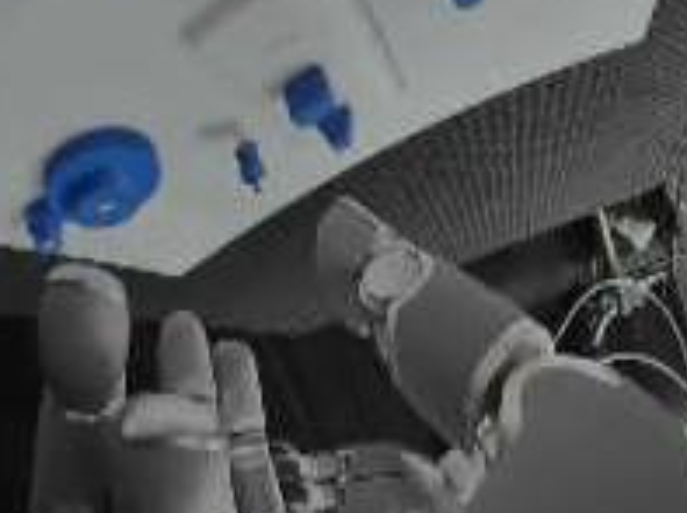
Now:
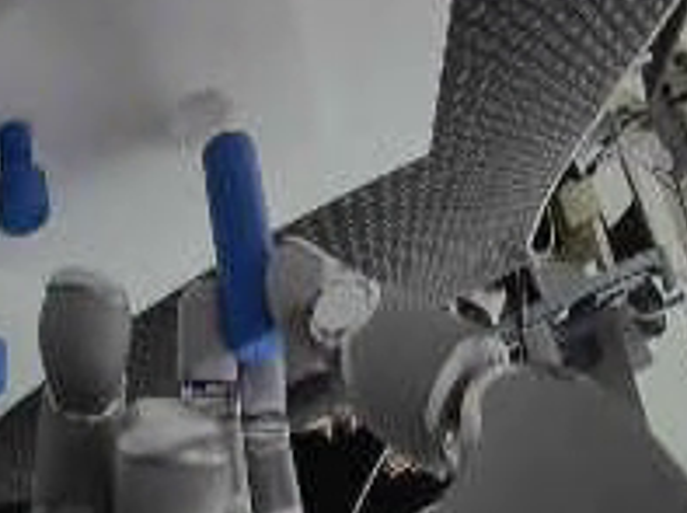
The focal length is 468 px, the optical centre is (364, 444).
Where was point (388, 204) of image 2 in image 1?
[605, 80]
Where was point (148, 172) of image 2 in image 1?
[494, 7]
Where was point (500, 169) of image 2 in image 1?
[685, 68]
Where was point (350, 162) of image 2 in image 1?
[595, 37]
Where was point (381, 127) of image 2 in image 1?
[620, 15]
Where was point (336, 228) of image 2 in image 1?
[567, 92]
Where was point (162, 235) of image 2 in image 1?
[474, 60]
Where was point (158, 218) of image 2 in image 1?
[480, 44]
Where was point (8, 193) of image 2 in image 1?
out of view
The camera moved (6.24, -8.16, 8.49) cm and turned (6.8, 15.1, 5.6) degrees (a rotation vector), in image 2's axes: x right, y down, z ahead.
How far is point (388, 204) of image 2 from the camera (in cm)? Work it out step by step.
In image 1: (605, 80)
Lens distortion: too large to triangulate
Estimated depth ~ 25.5 cm
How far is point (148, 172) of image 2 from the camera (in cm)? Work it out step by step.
In image 1: (494, 7)
Lens distortion: too large to triangulate
Estimated depth ~ 12.8 cm
